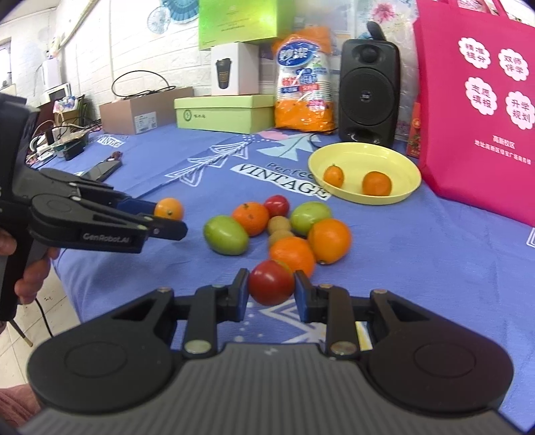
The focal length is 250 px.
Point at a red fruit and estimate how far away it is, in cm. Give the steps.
Pixel: (272, 284)
Edges: (255, 267), (286, 299)
Size in pixels = √((286 − 255)² + (299 − 267)²) = 45 px
Actual size ≈ 2.4 cm
Depth = focal length × actual size / size in pixels = 250 × 2.4 / 45 = 13.3 cm
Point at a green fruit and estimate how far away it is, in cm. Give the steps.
Pixel: (225, 236)
Edges: (209, 220), (242, 253)
Size in pixels = √((242 − 209)² + (253 − 220)²) = 47 px
Actual size ≈ 4.6 cm
Depth = focal length × actual size / size in pixels = 250 × 4.6 / 47 = 24.5 cm
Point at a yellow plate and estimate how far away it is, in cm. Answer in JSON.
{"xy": [357, 159], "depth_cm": 42.2}
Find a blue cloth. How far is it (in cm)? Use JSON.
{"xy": [461, 262], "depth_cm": 21.0}
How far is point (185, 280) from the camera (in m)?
0.212
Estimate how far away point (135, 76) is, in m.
0.915
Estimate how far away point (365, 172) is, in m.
0.383
